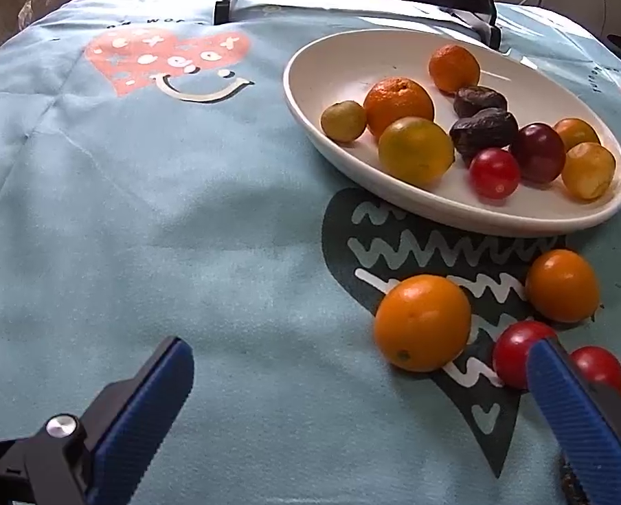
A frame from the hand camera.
please estimate depth for the spot at (343,224) Roughly 0.211 m
Which has the lower depth value, the spot at (537,336) or the spot at (110,143)? The spot at (537,336)
How far back from the lens is the spot at (238,293)? Roughly 0.182 m
